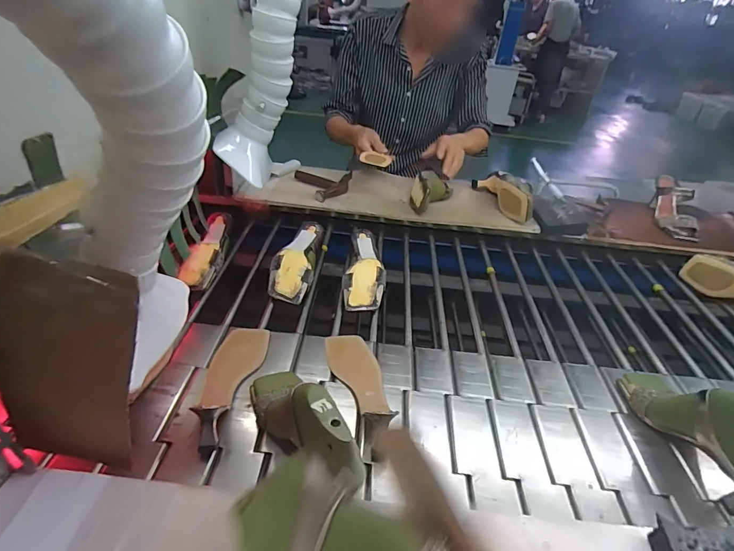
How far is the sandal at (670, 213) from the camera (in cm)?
111.1
